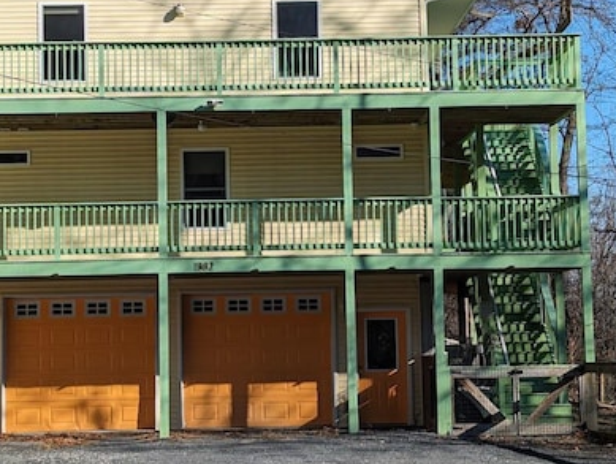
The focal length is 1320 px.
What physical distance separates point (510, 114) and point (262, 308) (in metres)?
5.76

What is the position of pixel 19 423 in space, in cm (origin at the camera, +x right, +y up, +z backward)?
(-523, -348, -2398)

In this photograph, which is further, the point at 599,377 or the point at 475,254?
the point at 599,377

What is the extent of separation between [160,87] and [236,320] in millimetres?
4759

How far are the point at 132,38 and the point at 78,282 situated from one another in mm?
4621

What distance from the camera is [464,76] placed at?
22.6 metres

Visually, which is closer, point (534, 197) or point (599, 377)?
point (534, 197)

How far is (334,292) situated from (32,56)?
699 centimetres

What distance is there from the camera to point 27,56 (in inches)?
899

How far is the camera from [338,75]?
22.5 m

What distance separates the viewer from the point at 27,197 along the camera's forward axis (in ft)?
79.3

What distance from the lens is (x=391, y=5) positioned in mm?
24563

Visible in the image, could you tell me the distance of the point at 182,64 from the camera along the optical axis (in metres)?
23.0

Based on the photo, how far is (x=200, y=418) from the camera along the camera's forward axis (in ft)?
79.4

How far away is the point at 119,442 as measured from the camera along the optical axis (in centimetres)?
2136

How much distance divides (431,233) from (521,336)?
111 inches

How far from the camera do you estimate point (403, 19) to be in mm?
24550

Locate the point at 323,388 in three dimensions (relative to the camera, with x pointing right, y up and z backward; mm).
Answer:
(288, -2875, -24408)

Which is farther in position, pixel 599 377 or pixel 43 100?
pixel 599 377

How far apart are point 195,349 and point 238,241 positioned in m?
2.35

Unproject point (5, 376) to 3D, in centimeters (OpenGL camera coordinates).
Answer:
(-552, -263, -2406)
